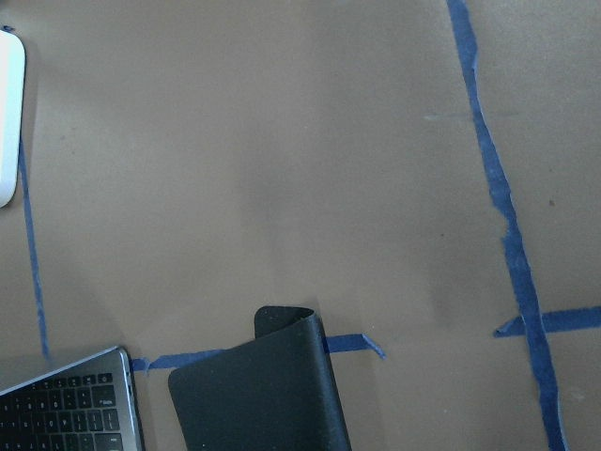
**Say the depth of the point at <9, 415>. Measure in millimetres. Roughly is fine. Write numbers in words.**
four hundred two millimetres

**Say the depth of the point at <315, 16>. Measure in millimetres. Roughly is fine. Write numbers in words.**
two hundred seventy-eight millimetres

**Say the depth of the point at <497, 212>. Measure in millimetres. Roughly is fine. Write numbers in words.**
two hundred twenty-eight millimetres

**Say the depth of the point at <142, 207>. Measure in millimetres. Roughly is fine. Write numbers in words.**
three hundred forty-four millimetres

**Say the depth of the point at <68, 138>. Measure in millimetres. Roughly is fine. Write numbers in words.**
three hundred eighty-six millimetres

